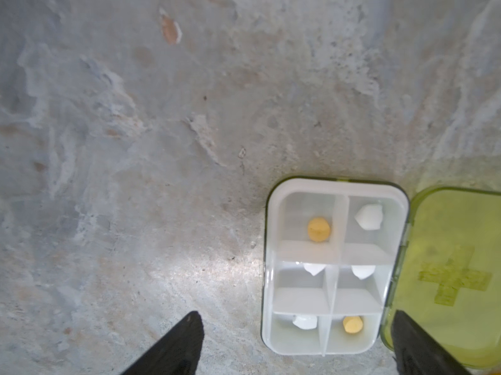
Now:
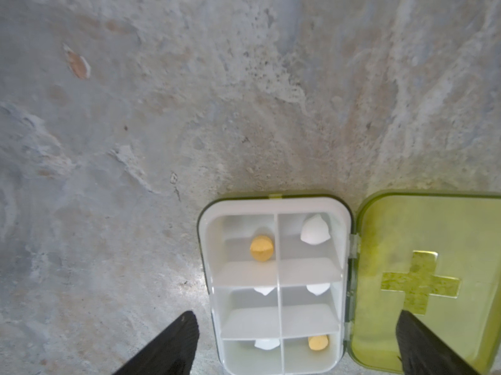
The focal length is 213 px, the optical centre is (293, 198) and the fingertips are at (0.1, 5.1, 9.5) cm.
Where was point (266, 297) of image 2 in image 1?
[314, 277]
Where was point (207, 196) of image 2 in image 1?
[271, 174]
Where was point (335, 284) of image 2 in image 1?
[380, 270]
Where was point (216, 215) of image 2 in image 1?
[291, 191]
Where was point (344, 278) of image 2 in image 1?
[393, 263]
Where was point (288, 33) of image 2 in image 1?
[375, 31]
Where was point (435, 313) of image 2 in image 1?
[461, 305]
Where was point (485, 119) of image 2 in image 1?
out of view
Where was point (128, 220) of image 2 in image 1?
[188, 190]
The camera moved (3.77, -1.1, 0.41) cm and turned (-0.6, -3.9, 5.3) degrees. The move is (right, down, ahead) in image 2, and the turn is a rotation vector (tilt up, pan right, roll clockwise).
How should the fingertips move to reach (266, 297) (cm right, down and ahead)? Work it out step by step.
In image 1: (314, 277)
Lens distortion: small
With the camera's turn undone = (314, 277) rotated by (0.6, 3.9, -5.3) degrees = (336, 272)
Shift in x = 336 − 266 = 70 px
Pixels from centre = 336 − 293 = 43 px
Depth = (focal length × move right − pixels from centre × move ahead) ÷ shift = (213 × 3.77 − 43 × 0.41) ÷ 70 = (803.01 − 17.63) ÷ 70 = 785.38 ÷ 70 = 11.2 cm
Right of the camera ≈ -1.4 cm
Down from the camera ≈ 4.8 cm
From the fingertips = (right, down, depth) − fingertips = (-1.4, 4.8, 11.2) − (0.1, 5.1, 9.5) = (-1.5, -0.3, 1.7) cm
If I closed now, would that point be between the fingertips? no
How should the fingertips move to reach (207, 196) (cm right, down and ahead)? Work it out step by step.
In image 1: (271, 174)
Lens distortion: small
With the camera's turn undone = (271, 174) rotated by (0.6, 3.9, -5.3) degrees = (283, 173)
Shift in x = 283 − 207 = 76 px
Pixels from centre = 283 − 293 = -10 px
Depth = (focal length × move right − pixels from centre × move ahead) ÷ shift = (213 × 3.77 − (-10) × 0.41) ÷ 76 = (803.01 − (-4.1)) ÷ 76 = 807.11 ÷ 76 = 10.6 cm
Right of the camera = (x − centre x) × depth ÷ focal length = (207 − 293) × 10.6 ÷ 213 = -4.3 cm
Down from the camera = (y − centre y) × depth ÷ focal length = (196 − 198) × 10.6 ÷ 213 = -0.1 cm
From the fingertips = (right, down, depth) − fingertips = (-4.3, -0.1, 10.6) − (0.1, 5.1, 9.5) = (-4.4, -5.2, 1.1) cm
If I closed now, would that point be between the fingertips? no
